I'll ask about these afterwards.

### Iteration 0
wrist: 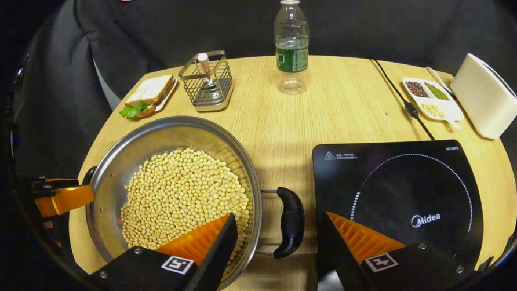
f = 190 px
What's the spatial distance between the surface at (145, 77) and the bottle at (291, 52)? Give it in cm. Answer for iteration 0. Approximately 57.5 cm.

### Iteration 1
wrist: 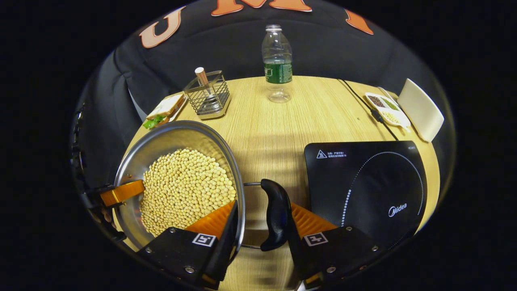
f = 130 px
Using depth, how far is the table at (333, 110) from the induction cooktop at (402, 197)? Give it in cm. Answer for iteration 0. Approximately 22.4 cm.
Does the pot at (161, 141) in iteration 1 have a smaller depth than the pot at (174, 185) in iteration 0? Yes.
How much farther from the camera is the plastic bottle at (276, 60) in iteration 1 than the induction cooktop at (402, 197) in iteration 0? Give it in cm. 3.8 cm.
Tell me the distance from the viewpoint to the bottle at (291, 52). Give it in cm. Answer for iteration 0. Approximately 30.1 cm.
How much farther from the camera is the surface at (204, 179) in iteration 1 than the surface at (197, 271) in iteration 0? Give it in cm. 11.4 cm.
